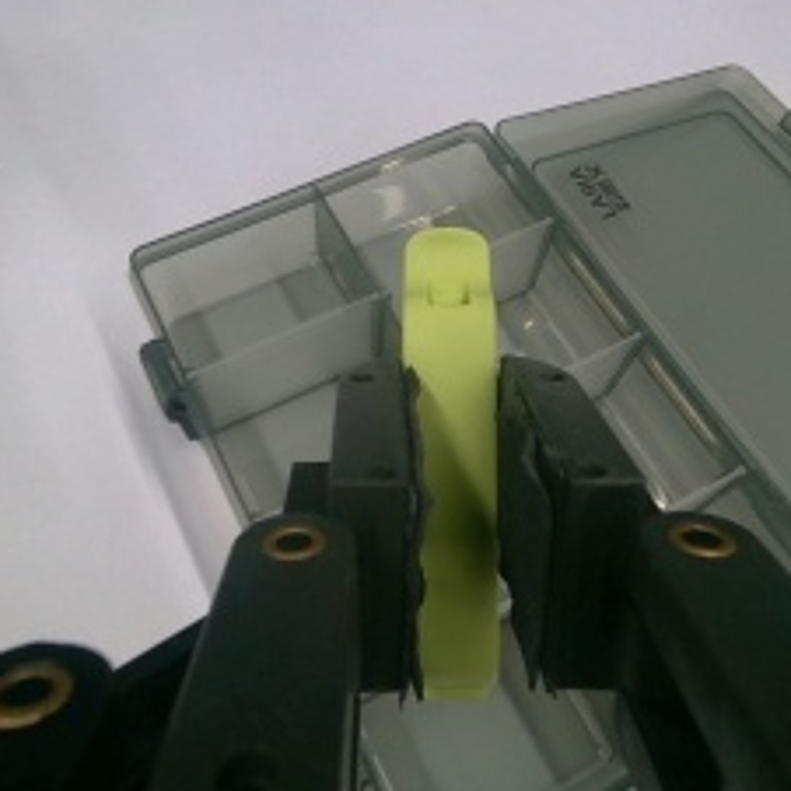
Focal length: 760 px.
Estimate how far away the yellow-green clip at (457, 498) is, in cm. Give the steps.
Actual size ≈ 5.7 cm
Endpoints: (444, 228), (468, 696)
Size in the image = sqrt((468 - 444)^2 + (696 - 228)^2) = 469 px
Distance from the camera = focal length * actual size / size in the image = 760 * 5.7 / 469 = 9.2 cm
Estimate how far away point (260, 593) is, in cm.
6.2
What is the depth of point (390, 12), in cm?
35.1
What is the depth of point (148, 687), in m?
0.063
